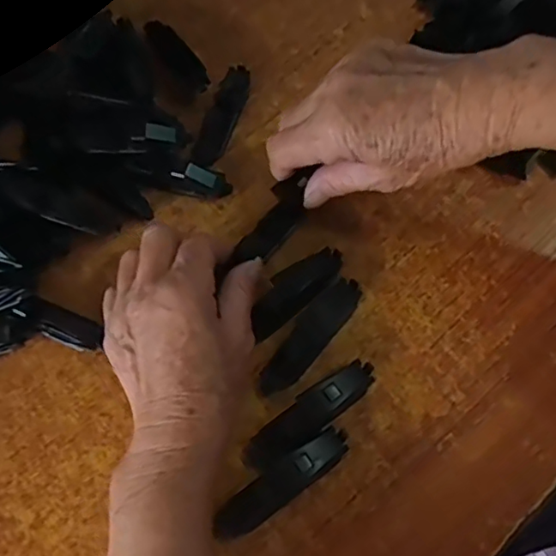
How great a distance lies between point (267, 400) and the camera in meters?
0.331

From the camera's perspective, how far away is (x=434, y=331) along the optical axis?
0.335 m

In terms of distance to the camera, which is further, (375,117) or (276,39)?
(276,39)

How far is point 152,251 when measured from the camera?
12.34 inches

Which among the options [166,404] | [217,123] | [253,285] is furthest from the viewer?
[217,123]

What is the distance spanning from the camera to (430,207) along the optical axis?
36.6cm

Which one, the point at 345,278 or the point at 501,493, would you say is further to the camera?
the point at 345,278

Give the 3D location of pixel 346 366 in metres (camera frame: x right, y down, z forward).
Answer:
(0.040, 0.052, 0.327)

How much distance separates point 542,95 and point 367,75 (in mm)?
85

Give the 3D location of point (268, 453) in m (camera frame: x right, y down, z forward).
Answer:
(-0.005, 0.097, 0.313)

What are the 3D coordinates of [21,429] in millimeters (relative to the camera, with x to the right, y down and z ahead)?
(-150, 88, 329)

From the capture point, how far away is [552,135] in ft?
0.839

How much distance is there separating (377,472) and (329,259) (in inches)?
4.94

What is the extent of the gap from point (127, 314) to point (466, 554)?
215 mm

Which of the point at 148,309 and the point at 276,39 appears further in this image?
the point at 276,39

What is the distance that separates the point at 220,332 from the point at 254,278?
0.049 m

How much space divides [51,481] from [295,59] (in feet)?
1.063

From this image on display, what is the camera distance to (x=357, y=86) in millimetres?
289

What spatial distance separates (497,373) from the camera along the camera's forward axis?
32.4cm

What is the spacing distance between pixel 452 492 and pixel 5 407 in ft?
0.851

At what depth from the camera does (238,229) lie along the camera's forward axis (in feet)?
1.205

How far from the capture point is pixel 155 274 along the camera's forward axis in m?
0.302

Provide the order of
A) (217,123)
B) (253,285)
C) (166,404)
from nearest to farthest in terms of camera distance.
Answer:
(166,404) < (253,285) < (217,123)
